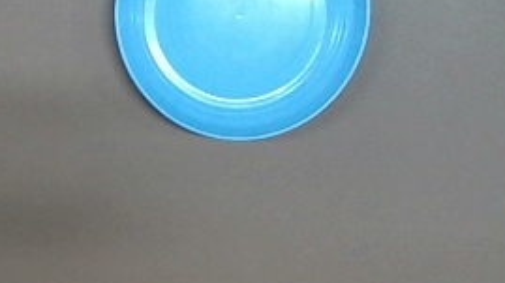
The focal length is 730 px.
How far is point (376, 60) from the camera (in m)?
0.587
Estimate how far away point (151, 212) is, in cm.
62.2
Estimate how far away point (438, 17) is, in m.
0.579
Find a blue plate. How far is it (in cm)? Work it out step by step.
Location: (241, 15)
Edges: (115, 11), (368, 11)
Apparent span = 368 - 115 = 253 px
Physical span ≈ 19.6 cm
Depth = focal length * physical span / apparent span = 730 * 19.6 / 253 = 56.6 cm
